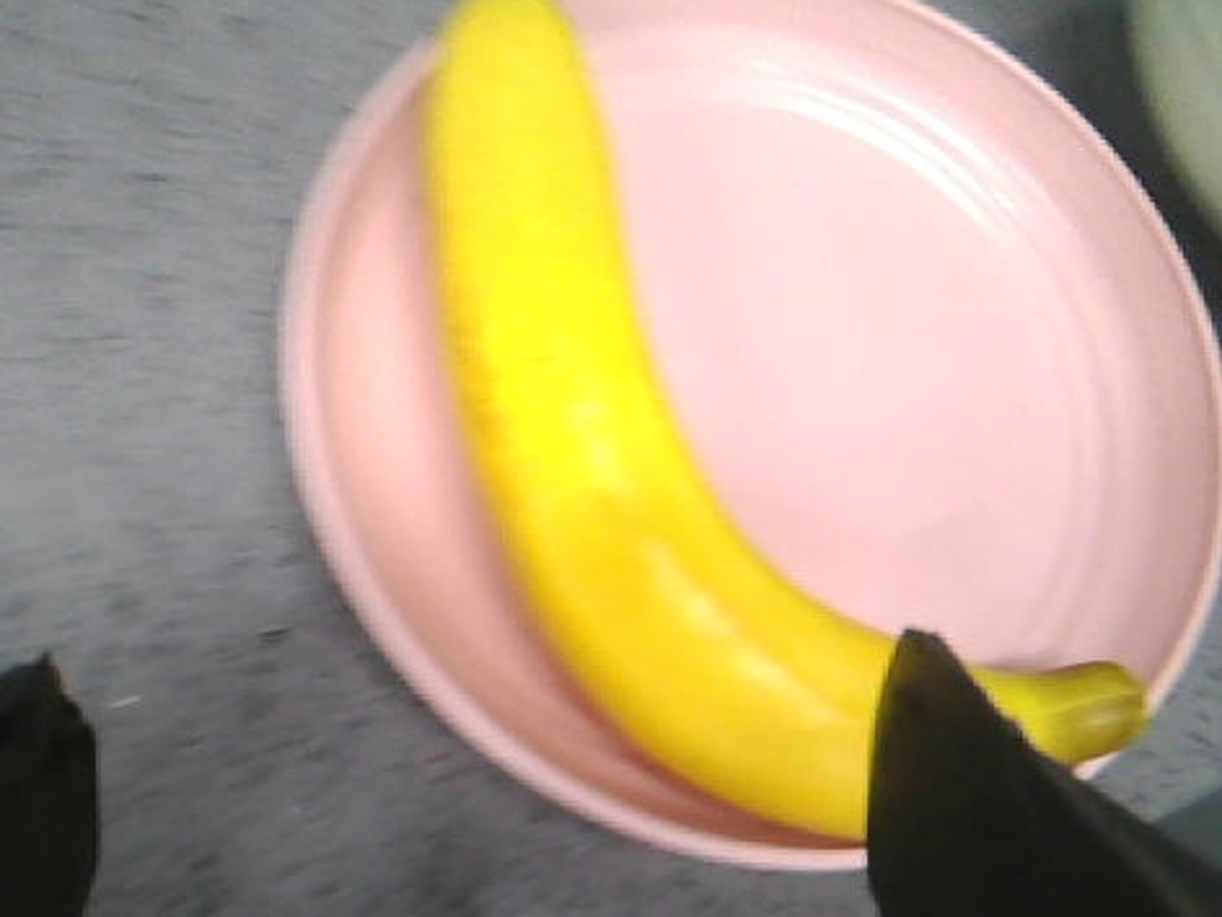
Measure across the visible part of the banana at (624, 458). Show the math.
Actual size ~ 15.6 cm
Endpoints: (430, 87), (820, 833)
Size in pixels = sqrt((820 - 430)**2 + (833 - 87)**2) = 842 px
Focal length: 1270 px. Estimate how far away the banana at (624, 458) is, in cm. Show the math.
Depth = focal length * actual size / size in pixels = 1270 * 15.6 / 842 = 23.5 cm
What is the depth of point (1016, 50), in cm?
32.8
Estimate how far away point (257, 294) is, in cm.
26.5
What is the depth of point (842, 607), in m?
0.262
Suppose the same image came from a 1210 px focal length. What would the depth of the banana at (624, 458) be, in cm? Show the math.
Depth = focal length * actual size / size in pixels = 1210 * 15.6 / 842 = 22.4 cm
